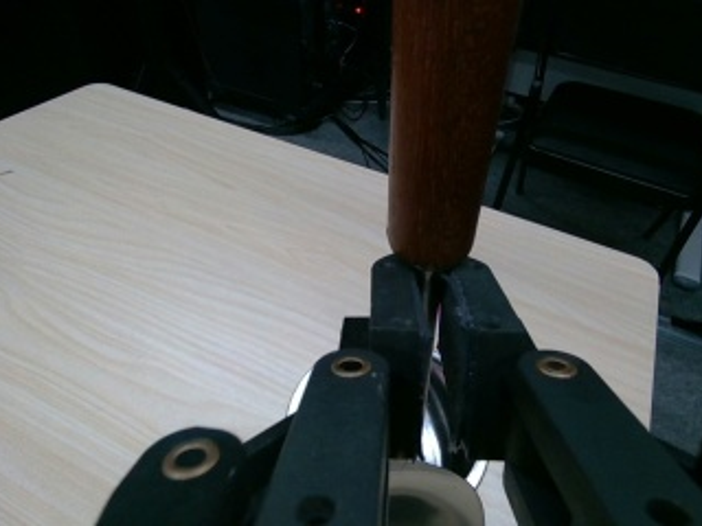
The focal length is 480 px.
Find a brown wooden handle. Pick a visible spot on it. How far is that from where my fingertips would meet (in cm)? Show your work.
Where the fingertips would meet: at (422, 299), depth ≈ 11.2 cm
Brown wooden handle: at (453, 33), depth ≈ 7.0 cm
Forward = object depth - fingertip depth = 7.0 - 11.2 = -4.2 cm
Right of the fingertips ≈ 0.1 cm
Down from the fingertips ≈ -4.2 cm
Total distance = √(forward² + right² + down²) = √((-4.2)² + 0.1² + (-4.2)²) = 5.9 cm
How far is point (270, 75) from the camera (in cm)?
156.8
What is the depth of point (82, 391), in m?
0.35
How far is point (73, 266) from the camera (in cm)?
43.5
